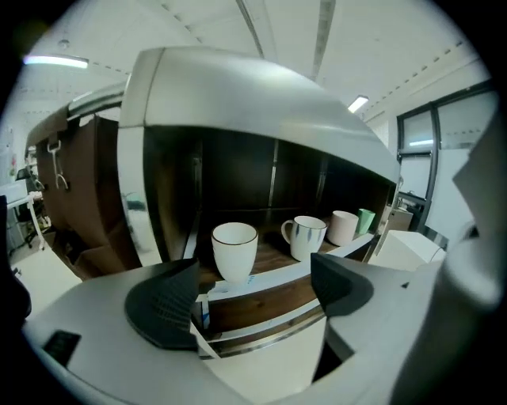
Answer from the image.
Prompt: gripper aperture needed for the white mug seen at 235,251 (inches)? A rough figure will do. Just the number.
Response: 3

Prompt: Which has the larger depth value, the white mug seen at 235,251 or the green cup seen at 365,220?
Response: green cup

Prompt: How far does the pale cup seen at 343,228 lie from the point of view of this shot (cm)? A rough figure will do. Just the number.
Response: 30

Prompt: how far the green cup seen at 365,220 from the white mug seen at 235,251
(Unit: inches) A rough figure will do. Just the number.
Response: 20

